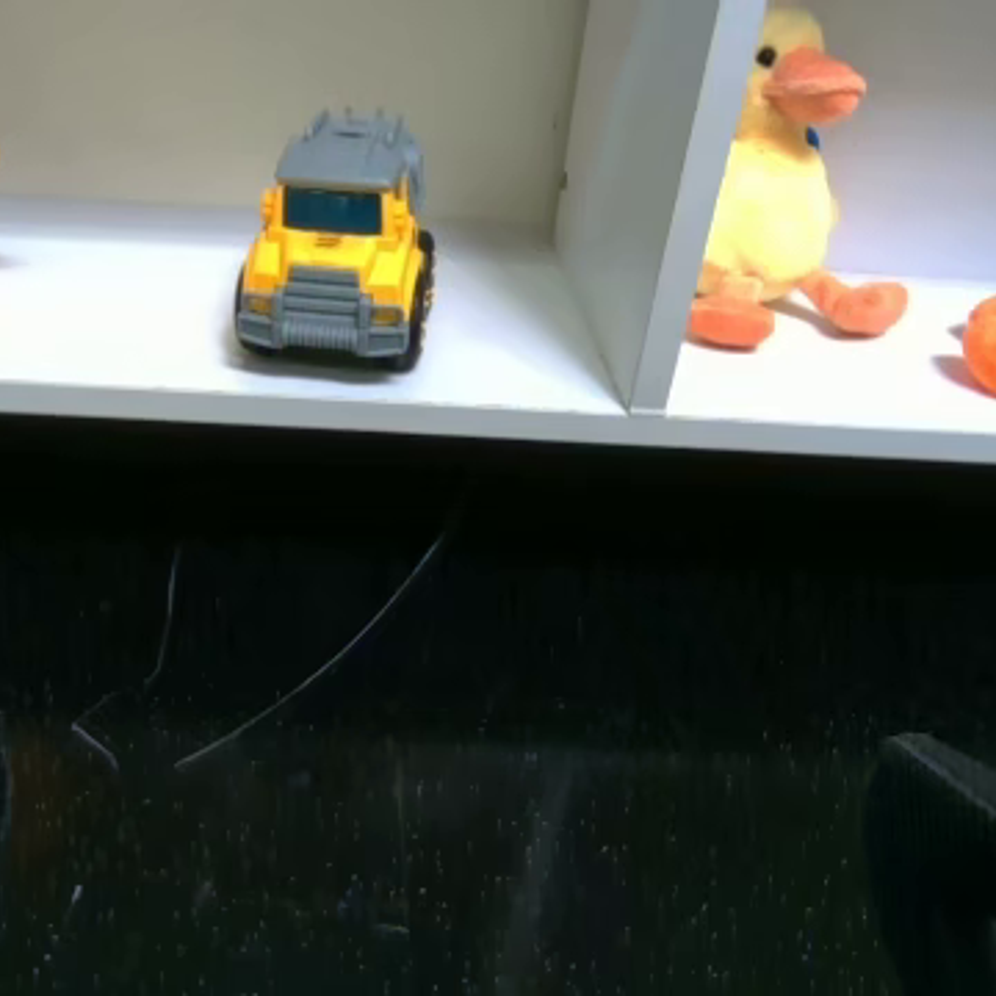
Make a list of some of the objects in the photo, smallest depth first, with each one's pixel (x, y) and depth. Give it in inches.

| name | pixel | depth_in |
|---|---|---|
| yellow toy truck | [341, 258] | 11.1 |
| yellow duck plush | [776, 214] | 13.5 |

